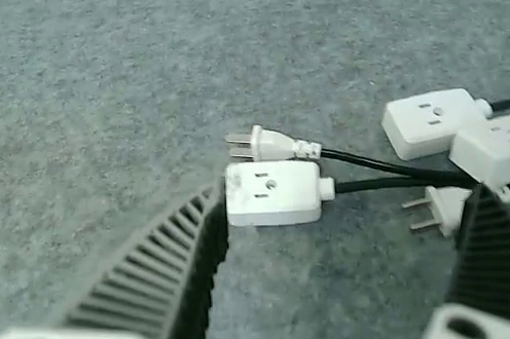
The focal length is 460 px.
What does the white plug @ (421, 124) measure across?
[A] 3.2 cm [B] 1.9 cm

[A] 3.2 cm

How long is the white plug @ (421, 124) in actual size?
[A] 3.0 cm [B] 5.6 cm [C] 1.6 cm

[B] 5.6 cm

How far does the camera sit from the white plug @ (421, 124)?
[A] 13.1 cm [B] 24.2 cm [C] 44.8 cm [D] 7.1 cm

[B] 24.2 cm

